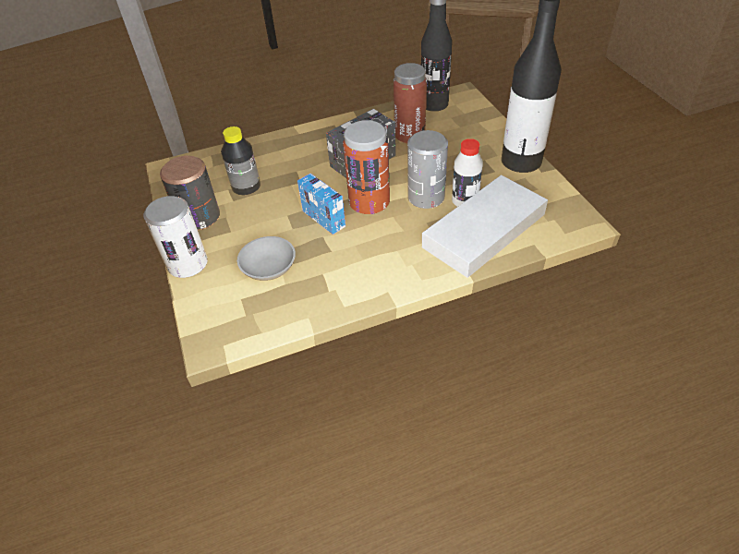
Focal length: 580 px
How far back from the lens is the bowl located at (266, 258), in centimetres?
95.8
From this vantage point, how far off is the can located at (175, 236), in centimetres?
87.4
Estimate the distance from the camera to the bottle located at (533, 95). Give it in centimetres.
96.2
Along the viewing direction, how far away is the jar located at (367, 166), in centimetres?
93.8
Compute the depth of point (219, 261) in camera coordinates. Give it in centimetres.
96.3
